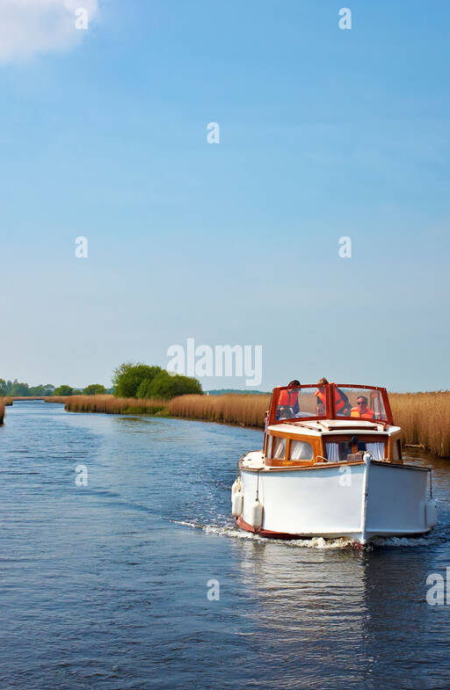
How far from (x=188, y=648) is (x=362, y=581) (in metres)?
4.23

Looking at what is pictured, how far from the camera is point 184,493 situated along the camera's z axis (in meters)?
22.8

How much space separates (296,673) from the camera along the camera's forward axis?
766 centimetres

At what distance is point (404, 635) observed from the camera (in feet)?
30.1

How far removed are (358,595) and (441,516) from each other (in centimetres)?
788

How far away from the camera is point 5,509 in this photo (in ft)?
60.7

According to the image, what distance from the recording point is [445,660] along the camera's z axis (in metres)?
8.24

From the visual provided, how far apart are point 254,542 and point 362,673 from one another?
25.5 feet

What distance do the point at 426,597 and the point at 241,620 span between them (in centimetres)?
280

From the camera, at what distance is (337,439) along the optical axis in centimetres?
1491

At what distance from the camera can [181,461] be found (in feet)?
104

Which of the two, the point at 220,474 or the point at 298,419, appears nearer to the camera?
the point at 298,419

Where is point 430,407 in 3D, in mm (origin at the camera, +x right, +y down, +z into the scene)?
(8298, 2562, 34662)

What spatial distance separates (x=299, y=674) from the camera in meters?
7.64

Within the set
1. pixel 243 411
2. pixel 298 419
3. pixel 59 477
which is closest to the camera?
pixel 298 419

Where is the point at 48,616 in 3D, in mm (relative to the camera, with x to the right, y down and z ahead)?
(-1995, 3080, 9498)

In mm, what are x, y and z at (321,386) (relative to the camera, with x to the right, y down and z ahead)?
(1872, 822, 16678)

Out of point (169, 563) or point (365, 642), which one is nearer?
point (365, 642)

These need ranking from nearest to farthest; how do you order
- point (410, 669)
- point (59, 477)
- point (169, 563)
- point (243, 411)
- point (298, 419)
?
point (410, 669) → point (169, 563) → point (298, 419) → point (59, 477) → point (243, 411)

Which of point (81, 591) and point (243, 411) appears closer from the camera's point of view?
point (81, 591)

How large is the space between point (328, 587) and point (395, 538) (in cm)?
350

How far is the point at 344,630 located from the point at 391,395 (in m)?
43.5

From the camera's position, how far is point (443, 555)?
1387cm
